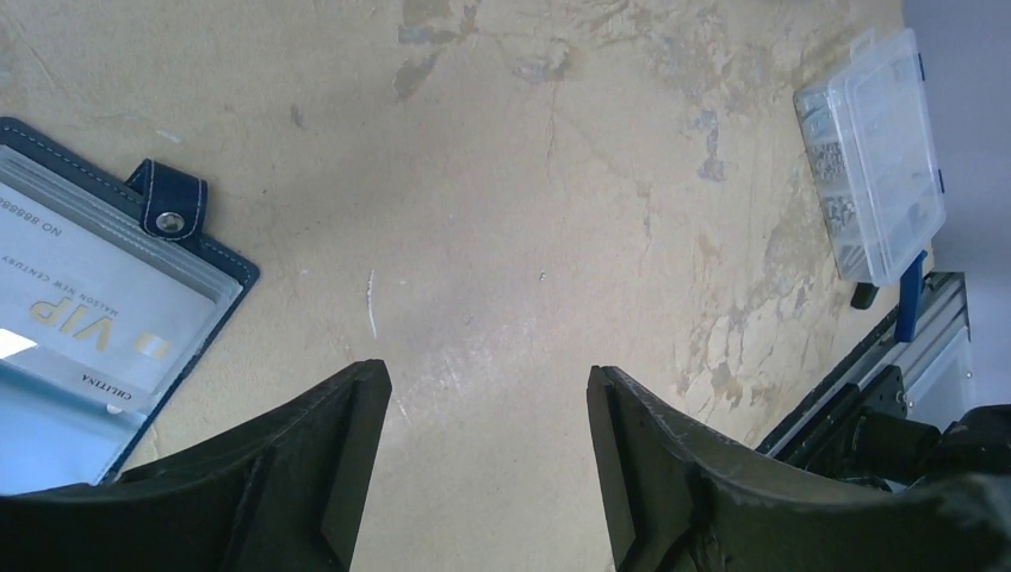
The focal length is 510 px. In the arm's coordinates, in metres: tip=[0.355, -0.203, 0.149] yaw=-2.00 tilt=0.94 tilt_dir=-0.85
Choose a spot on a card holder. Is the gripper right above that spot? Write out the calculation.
Card holder: pixel (124, 286)
Going straight down, the gripper lands at: (368, 334)
Error right in the picture ≈ -0.101 m
Error up in the picture ≈ 0.024 m
Picture right, in the arm's axes = (cos(yaw), sin(yaw)) = (cos(-2.00), sin(-2.00)) = (-0.416, -0.909)
Picture up, in the arm's axes = (-sin(yaw), cos(yaw)) = (0.909, -0.416)
Move = error right · picture right + error up · picture up = -0.101 · (-0.416, -0.909) + 0.024 · (0.909, -0.416) = (0.064, 0.082) m
Goal = tip + move = (0.355, -0.203) + (0.064, 0.082) = (0.419, -0.121) m
Length of the move = √(0.064² + 0.082²) = 0.104 m
Lined up (within 0.02 m)? 0.104 ≥ 0.02, so no
